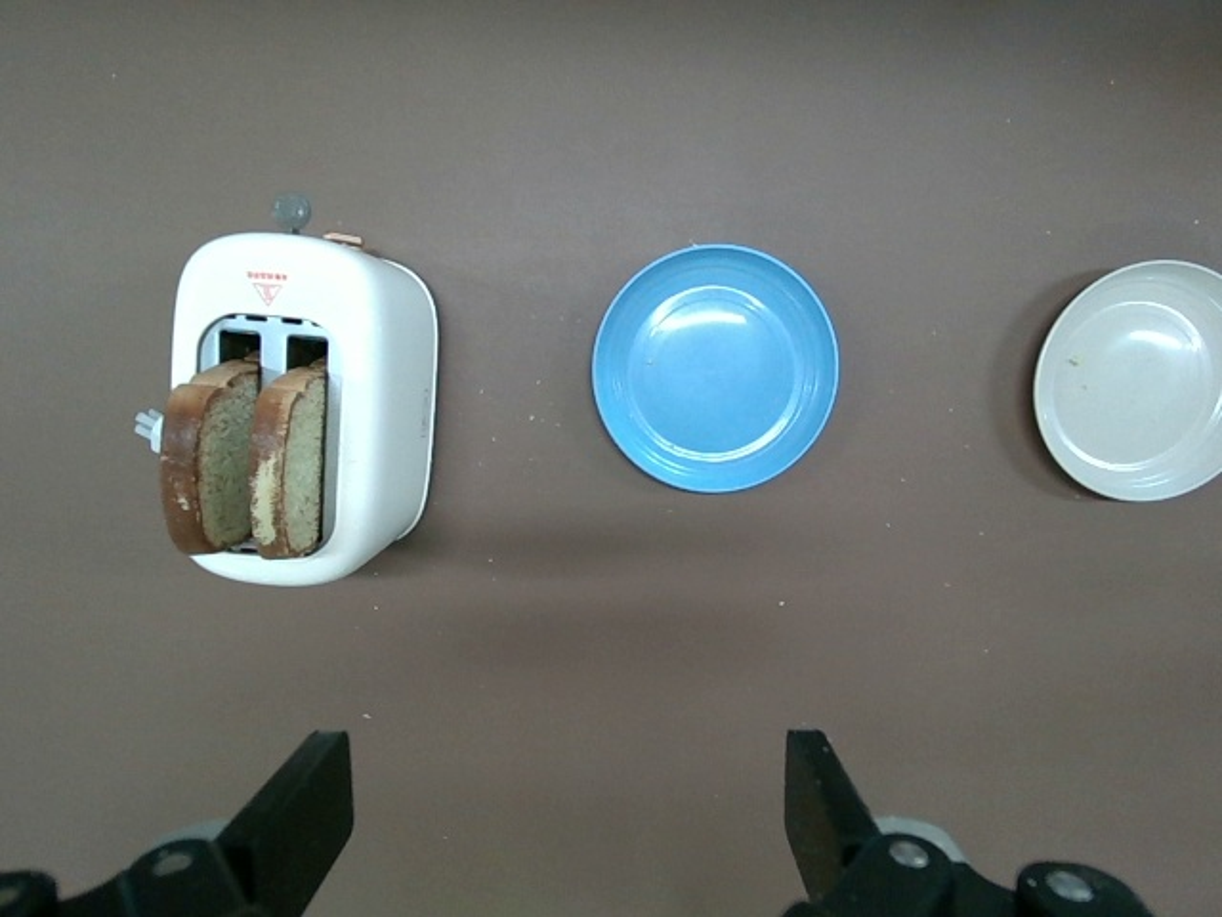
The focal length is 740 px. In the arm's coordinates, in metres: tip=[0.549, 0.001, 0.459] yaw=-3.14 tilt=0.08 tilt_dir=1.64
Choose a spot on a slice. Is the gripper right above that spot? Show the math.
Slice: at (210, 411)
Going straight down, the gripper lands at: (602, 449)
Error right in the image: about -0.210 m
Error up in the image: about 0.055 m
Image right, in the arm's axes = (cos(yaw), sin(yaw)) = (cos(-3.14), sin(-3.14)) = (-1.000, -0.002)
Image up, in the arm's axes = (-sin(yaw), cos(yaw)) = (0.002, -1.000)
Move = error right * image right + error up * image up = -0.210 * (-1.000, -0.002) + 0.055 * (0.002, -1.000) = (0.210, -0.055) m
Target = tip + move = (0.549, 0.001) + (0.210, -0.055) = (0.759, -0.054) m
Length of the move = sqrt(0.210^2 + (-0.055)^2) = 0.217 m
Lined up (within 0.02 m)? 0.217 >= 0.02, so no
